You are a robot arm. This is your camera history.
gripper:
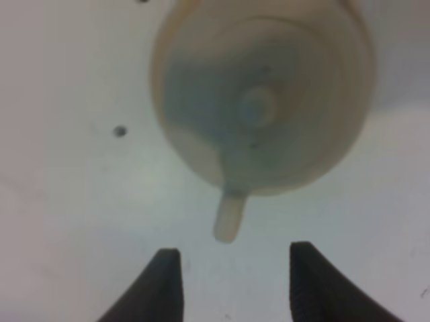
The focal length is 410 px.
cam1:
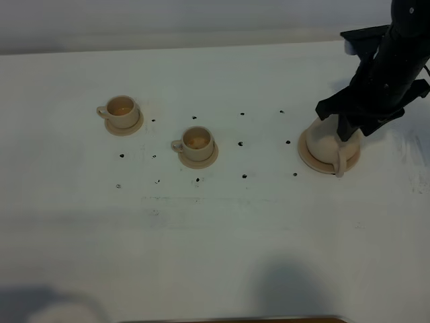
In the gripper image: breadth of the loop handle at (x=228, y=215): 14 millimetres
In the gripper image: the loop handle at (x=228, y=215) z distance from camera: 235 millimetres
